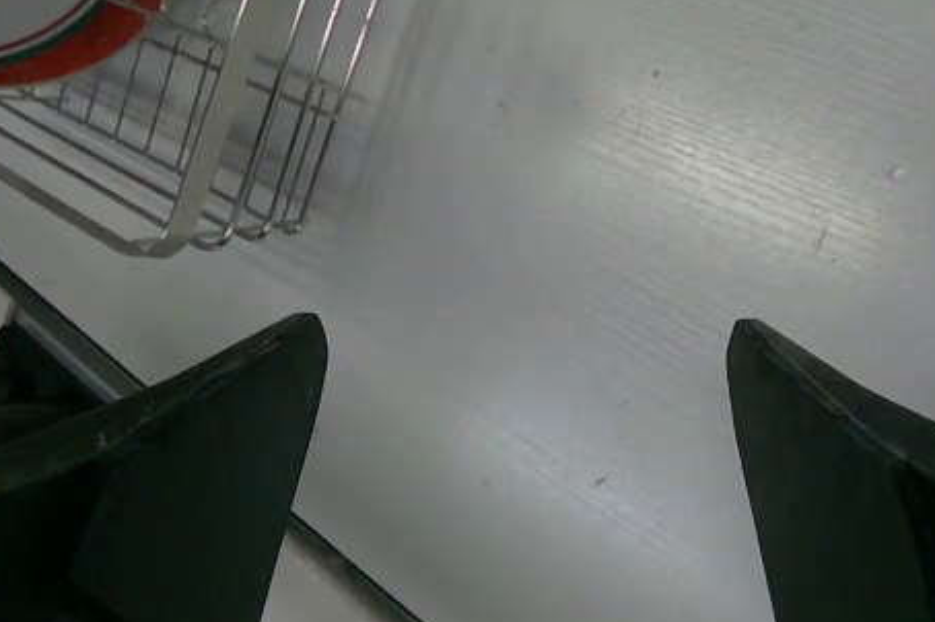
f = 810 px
From the gripper, is the rack at (239, 75) toward the right or left edge of the image?
Answer:
left
Advancing 10 inches: do the gripper fingertips stop short of the rack at (239, 75)?
Answer:
no
